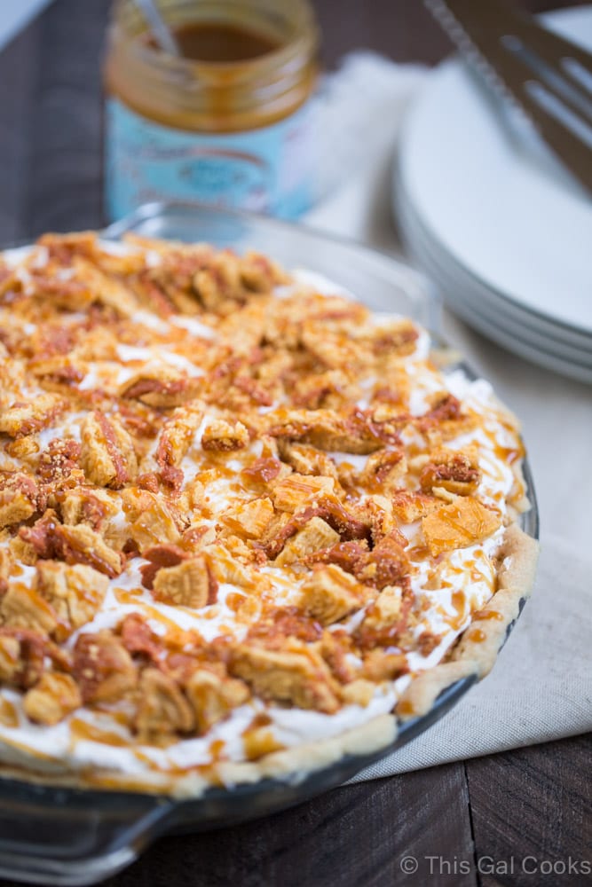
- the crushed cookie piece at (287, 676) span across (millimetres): 16
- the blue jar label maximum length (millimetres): 83
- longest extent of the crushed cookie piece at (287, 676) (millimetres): 31
